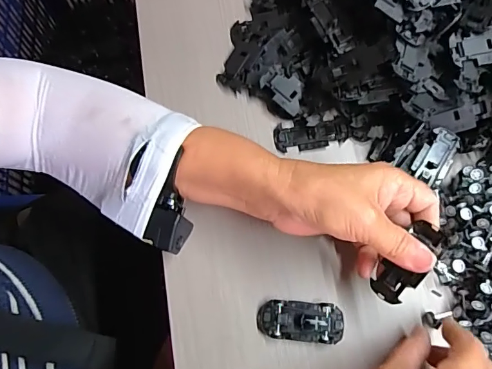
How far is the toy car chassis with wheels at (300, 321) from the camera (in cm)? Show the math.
Opposite edges: (256, 318), (344, 324)
Real span ~ 7.0 cm
Span in the image = sqrt((344 - 256)**2 + (324 - 318)**2) = 88 px
Focal length ~ 420 px
Distance from the camera = focal length * real span / span in the image = 420 * 7.0 / 88 = 33.4 cm
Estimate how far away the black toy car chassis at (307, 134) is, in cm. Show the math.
Opposite edges: (273, 139), (350, 132)
Real span ~ 7.1 cm
Span in the image = sqrt((350 - 273)**2 + (139 - 132)**2) = 77 px
Distance from the camera = focal length * real span / span in the image = 420 * 7.1 / 77 = 38.7 cm
